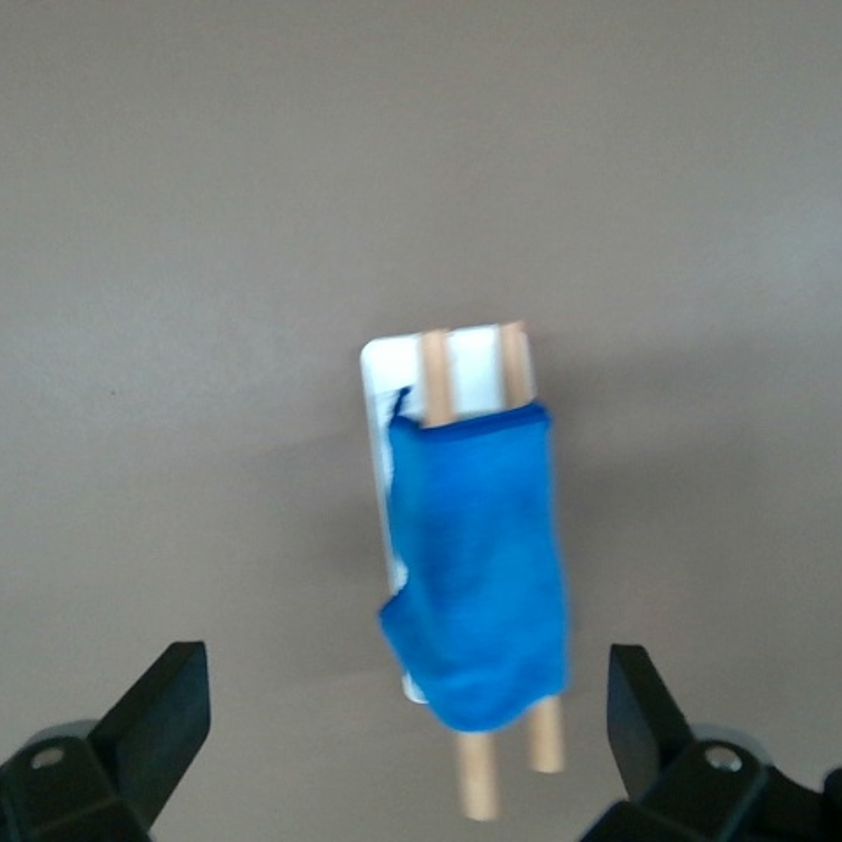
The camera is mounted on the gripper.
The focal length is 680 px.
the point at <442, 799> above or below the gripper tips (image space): below
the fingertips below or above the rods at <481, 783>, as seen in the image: above
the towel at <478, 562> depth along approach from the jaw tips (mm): 151
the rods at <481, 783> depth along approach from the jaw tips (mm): 162
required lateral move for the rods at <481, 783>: right
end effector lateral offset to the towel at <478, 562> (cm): right 2.3
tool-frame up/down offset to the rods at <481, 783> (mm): down 129
